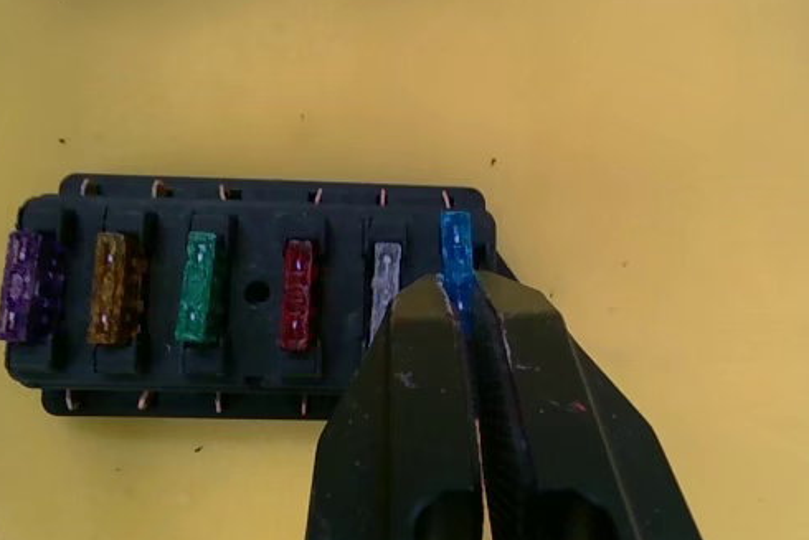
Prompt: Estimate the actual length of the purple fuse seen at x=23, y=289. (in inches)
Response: Probably 0.8 in.

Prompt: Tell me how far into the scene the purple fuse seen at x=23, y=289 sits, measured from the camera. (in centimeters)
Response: 11.8 cm, roughly.

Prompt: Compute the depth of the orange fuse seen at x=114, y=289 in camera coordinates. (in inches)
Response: The camera is 4.7 in from the orange fuse seen at x=114, y=289.

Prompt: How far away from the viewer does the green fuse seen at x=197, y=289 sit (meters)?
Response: Estimated at 0.120 m.

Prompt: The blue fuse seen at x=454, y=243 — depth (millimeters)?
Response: 112 mm.

